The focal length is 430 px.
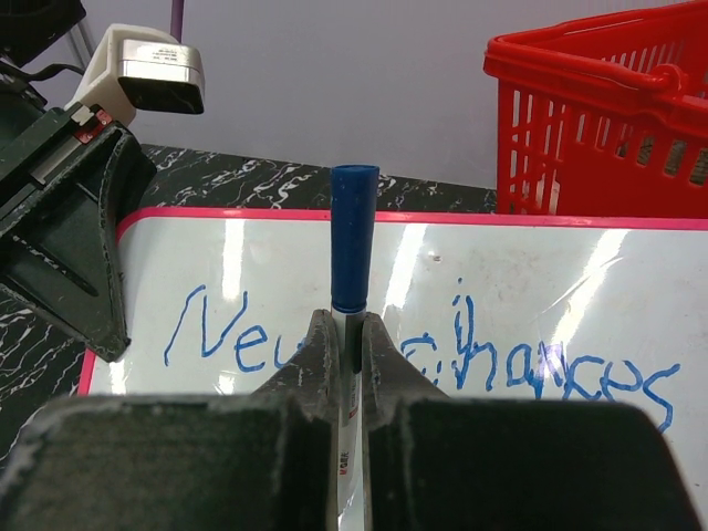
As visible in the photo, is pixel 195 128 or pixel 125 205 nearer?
pixel 125 205

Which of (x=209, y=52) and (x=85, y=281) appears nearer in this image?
(x=85, y=281)

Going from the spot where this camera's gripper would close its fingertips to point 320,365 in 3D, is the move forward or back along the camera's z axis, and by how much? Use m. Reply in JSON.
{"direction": "back", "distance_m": 0.050}

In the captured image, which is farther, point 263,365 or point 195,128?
point 195,128

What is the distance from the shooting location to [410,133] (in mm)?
641

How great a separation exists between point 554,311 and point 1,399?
454 millimetres

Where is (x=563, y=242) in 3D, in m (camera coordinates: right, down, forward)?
(0.105, -0.014, 0.220)

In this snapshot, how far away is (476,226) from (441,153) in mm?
446

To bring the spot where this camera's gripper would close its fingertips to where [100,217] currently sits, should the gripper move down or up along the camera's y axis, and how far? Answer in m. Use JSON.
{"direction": "up", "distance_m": 0.047}

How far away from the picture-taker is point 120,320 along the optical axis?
0.751 feet

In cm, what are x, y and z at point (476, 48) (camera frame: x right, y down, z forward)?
(14.9, -28.0, 54.2)

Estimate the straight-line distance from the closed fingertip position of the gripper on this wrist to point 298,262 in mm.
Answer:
95

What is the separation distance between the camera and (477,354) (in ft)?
0.696

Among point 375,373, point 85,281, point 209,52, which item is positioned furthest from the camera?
point 209,52

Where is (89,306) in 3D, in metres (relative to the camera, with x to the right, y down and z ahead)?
(-0.140, 0.019, 0.223)

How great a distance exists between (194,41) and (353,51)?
0.269 m

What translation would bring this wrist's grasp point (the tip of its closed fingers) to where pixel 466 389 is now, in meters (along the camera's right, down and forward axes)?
(0.054, 0.038, 0.059)

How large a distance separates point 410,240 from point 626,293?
109 mm

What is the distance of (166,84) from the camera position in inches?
9.16

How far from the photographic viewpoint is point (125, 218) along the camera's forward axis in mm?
250

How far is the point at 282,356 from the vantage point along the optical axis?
223 mm

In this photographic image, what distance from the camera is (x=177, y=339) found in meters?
0.233

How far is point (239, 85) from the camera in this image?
695 mm

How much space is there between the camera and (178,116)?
0.776 meters

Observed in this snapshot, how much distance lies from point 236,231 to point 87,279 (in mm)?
80

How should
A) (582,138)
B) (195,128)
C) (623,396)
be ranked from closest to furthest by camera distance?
(623,396) → (582,138) → (195,128)

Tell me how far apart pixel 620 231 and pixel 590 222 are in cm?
1.5
